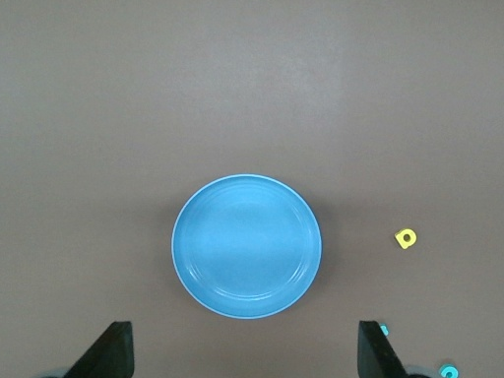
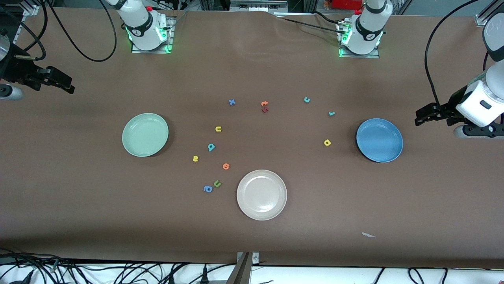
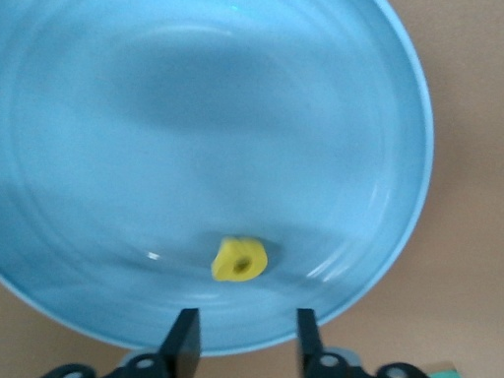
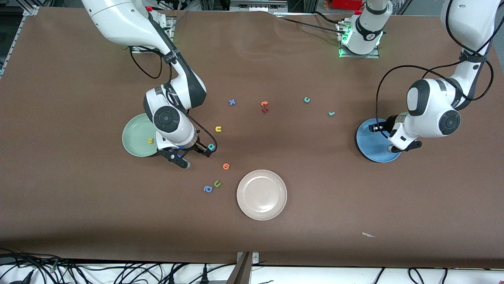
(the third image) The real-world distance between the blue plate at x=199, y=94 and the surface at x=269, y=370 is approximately 18.5 cm.
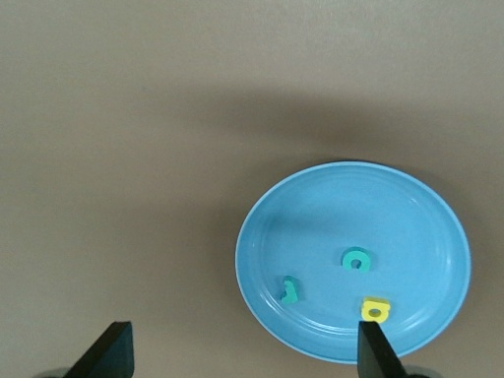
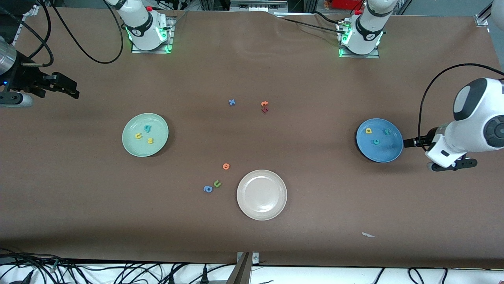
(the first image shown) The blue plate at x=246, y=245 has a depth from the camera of 52.8 cm.
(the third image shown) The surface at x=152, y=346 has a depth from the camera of 20.0 cm.
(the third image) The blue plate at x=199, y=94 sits 16.3 cm from the camera.
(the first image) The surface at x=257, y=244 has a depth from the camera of 52.8 cm.
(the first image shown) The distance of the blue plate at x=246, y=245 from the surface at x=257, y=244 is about 1.5 cm.
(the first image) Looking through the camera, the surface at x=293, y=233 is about 52.1 cm away.
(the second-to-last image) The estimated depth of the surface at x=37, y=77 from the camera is 35.2 cm.
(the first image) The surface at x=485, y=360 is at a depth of 54.1 cm.
